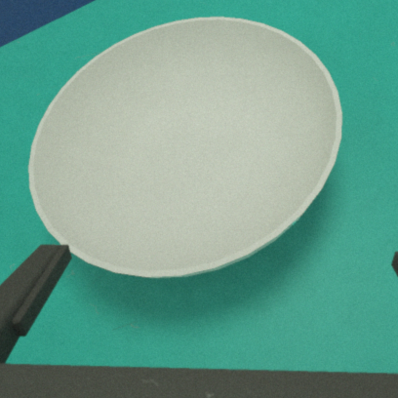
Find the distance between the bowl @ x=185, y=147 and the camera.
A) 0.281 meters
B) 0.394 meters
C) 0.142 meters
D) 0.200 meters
A

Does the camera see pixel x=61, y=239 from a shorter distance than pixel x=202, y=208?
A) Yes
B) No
A

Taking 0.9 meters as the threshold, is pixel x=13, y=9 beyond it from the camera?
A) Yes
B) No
A

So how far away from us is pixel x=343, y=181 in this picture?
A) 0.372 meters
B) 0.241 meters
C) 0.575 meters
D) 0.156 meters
B

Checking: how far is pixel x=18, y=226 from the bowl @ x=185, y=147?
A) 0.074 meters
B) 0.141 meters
B

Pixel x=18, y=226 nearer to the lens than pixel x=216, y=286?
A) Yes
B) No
B

